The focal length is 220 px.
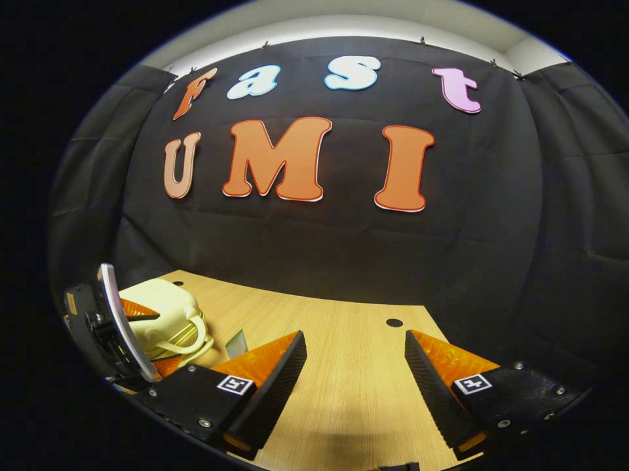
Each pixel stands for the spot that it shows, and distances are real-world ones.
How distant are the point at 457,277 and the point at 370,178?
1.540 ft

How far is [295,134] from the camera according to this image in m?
0.588

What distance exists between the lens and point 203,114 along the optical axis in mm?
654

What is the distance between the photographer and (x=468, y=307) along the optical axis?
0.557 metres

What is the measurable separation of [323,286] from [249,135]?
63.9cm

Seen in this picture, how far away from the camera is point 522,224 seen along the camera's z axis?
1.511 feet

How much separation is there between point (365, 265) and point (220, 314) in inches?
19.13

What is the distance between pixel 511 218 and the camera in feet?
1.553

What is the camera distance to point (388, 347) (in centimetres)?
42.5

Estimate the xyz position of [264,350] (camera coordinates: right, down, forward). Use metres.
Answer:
(-0.036, 0.081, 0.113)

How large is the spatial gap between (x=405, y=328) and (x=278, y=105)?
0.909 meters

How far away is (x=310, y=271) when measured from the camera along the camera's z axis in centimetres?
68.1

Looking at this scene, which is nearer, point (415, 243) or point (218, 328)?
point (218, 328)

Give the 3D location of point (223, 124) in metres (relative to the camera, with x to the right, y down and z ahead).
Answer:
(-0.368, -0.470, 0.640)

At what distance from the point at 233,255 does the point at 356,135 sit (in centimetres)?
61.2

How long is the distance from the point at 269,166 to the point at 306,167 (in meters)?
0.123

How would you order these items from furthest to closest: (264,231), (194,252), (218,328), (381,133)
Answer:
(194,252), (264,231), (381,133), (218,328)

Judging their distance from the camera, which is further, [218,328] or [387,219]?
[387,219]

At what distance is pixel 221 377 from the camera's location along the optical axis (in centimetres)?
7.0

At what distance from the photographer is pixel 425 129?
0.506 m

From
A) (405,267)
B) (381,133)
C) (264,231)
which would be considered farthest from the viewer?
(264,231)

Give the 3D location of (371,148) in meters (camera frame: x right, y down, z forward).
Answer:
(0.156, -0.294, 0.556)

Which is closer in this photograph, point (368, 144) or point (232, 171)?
point (368, 144)
